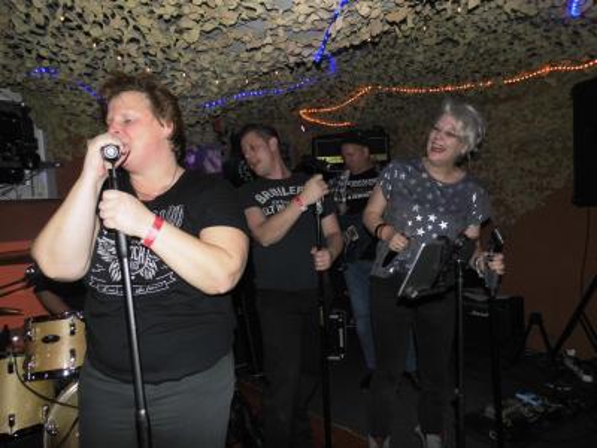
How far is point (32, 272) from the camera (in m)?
2.070
